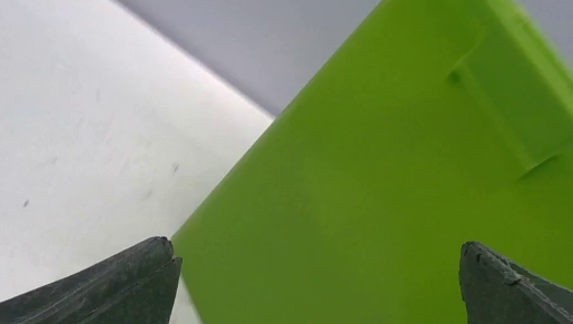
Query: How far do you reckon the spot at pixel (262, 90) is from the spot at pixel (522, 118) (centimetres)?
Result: 55.8 centimetres
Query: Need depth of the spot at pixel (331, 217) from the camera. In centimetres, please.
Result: 35.9 centimetres
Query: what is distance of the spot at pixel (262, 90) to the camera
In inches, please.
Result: 30.7 inches
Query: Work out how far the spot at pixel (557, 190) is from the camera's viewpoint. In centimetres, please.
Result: 24.9 centimetres
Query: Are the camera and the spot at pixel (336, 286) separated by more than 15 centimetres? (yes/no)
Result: Yes
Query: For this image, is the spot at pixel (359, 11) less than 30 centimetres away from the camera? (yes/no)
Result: No
